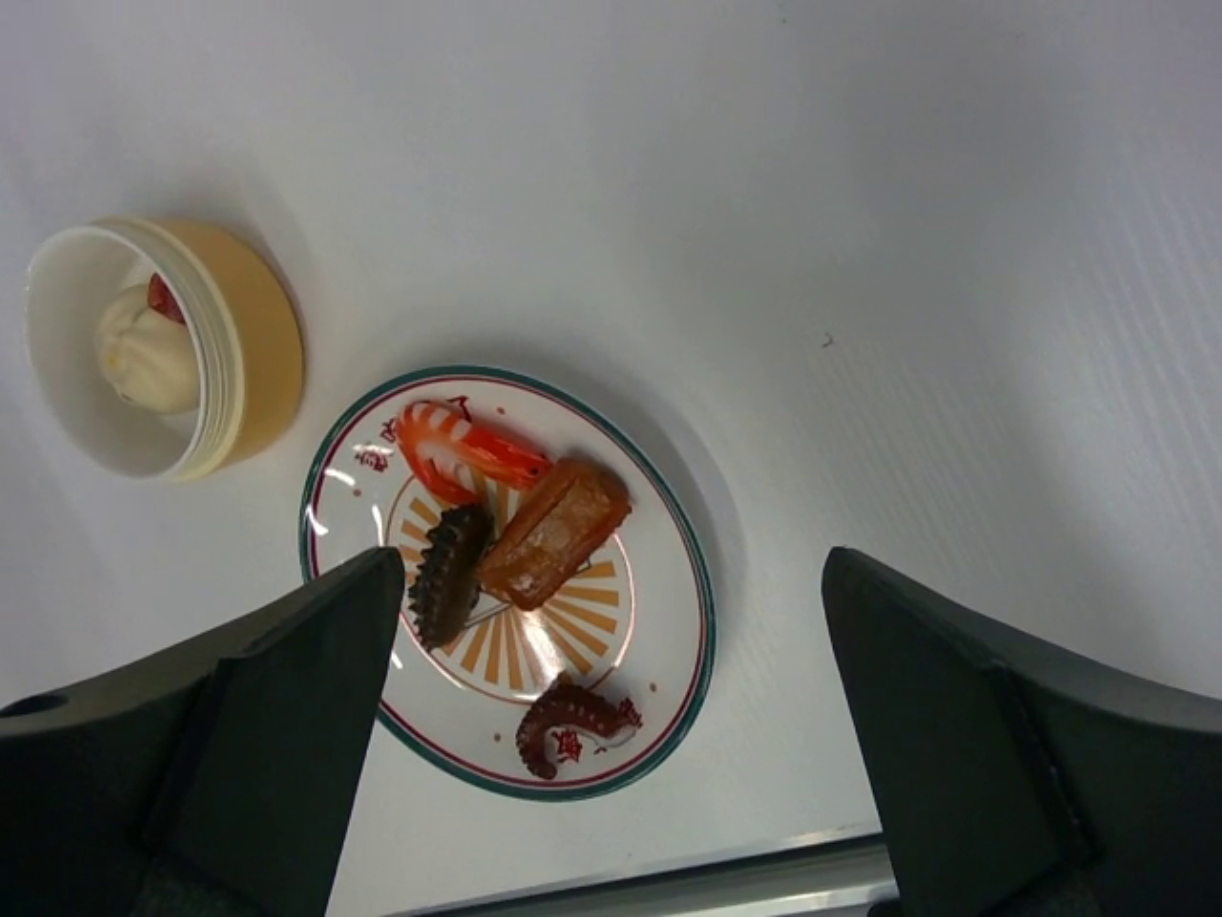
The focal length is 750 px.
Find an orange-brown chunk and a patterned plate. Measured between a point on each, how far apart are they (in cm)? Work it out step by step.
Orange-brown chunk: pixel (575, 507), depth: about 29.3 cm
Patterned plate: pixel (625, 625), depth: about 31.8 cm
Offset in the image plane: about 5.5 cm
Depth offset = 31.8 - 29.3 = 2.5 cm
Distance = sqrt(offset in the image plane^2 + depth offset^2) = sqrt(5.5^2 + 2.5^2) = 6.0 cm
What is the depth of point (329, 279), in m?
0.34
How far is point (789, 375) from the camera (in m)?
0.28
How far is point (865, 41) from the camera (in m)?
0.24
